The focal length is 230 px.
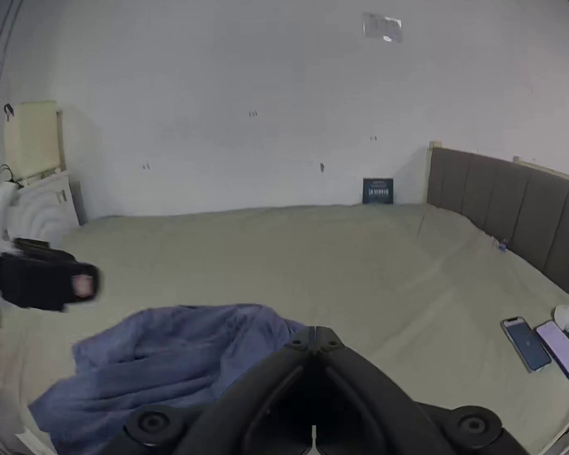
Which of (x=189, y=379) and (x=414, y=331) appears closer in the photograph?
(x=189, y=379)

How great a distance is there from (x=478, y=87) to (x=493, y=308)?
135.8 cm

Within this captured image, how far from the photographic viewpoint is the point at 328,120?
1042mm

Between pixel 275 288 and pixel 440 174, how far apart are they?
37.84 inches

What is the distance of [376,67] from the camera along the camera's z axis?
0.925m

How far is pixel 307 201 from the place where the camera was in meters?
1.192

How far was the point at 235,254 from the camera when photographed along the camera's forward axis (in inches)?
27.44

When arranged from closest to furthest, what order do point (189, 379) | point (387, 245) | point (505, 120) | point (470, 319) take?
point (189, 379)
point (470, 319)
point (387, 245)
point (505, 120)

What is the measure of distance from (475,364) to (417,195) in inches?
42.55

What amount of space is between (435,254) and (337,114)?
0.804 m

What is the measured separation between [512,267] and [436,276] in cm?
26.0

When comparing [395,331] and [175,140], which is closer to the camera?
[395,331]

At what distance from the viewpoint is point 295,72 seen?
0.959 m

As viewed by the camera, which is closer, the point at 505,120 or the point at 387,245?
the point at 387,245

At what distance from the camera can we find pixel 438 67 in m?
0.876

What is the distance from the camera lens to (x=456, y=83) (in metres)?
0.896

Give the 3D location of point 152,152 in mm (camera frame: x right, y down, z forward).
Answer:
(-735, -404, 1111)

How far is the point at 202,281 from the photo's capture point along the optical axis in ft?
1.848

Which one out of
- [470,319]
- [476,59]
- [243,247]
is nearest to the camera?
[470,319]

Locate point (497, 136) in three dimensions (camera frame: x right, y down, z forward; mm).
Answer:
(1343, -609, 979)

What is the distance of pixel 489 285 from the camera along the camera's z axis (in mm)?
406

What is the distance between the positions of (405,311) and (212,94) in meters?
1.193

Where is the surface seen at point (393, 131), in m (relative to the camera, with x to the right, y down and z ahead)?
(0.551, -0.505, 1.041)
